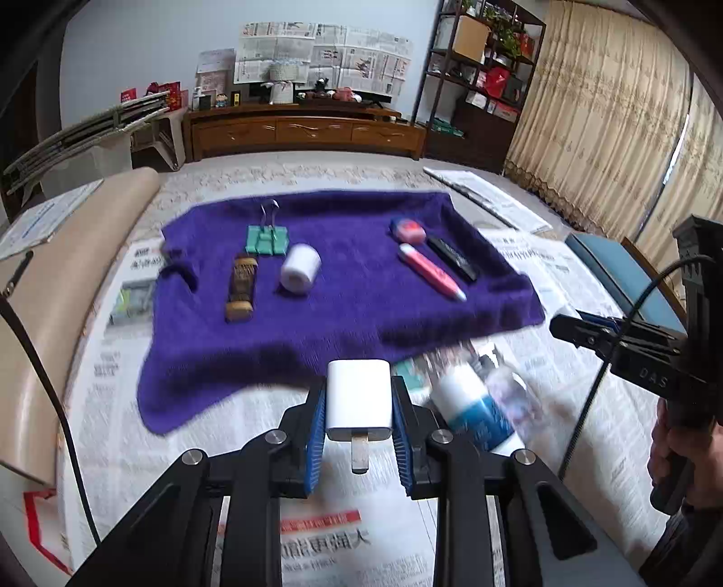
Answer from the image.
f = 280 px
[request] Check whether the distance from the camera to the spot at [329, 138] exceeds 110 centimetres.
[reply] yes
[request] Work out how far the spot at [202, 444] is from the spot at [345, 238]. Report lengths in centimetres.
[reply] ~25 centimetres
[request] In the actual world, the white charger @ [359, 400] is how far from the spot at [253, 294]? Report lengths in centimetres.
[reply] ~16 centimetres
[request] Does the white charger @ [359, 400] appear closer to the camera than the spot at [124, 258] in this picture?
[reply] yes
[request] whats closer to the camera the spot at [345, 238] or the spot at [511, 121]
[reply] the spot at [345, 238]
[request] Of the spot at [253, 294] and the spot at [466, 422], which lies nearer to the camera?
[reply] the spot at [466, 422]
